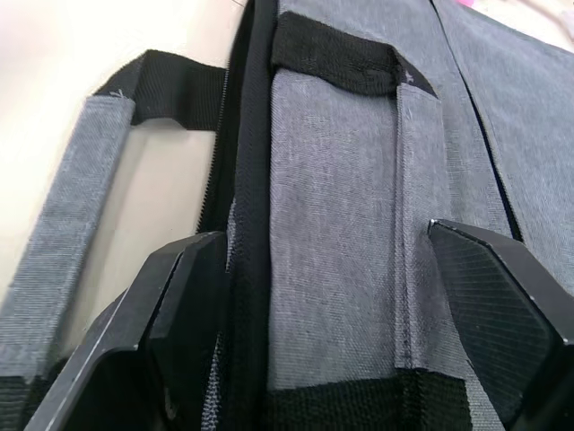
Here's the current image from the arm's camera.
<question>Which sits closer to the camera, the surface at 308,79 or the surface at 270,393, in this frame?</question>
<answer>The surface at 270,393 is nearer the lens.</answer>
<question>Report the depth value at the surface at 300,293. Report lengths in cm.</question>
<answer>The surface at 300,293 sits about 8.8 cm away.</answer>
<question>distance from camera to the surface at 358,306 (cm)?</question>
<answer>Looks like 9.1 cm.</answer>
<question>I need the actual distance from the surface at 358,306 to the surface at 358,240, not the on-screen one. Report lengths in cm.</question>
<answer>1.9 cm</answer>
<question>What is the depth value of the surface at 358,240 (cm)?</question>
<answer>The camera is 9.9 cm from the surface at 358,240.</answer>
<question>please estimate depth for the surface at 49,352
Report lengths in cm.</question>
<answer>That's 8.5 cm.</answer>
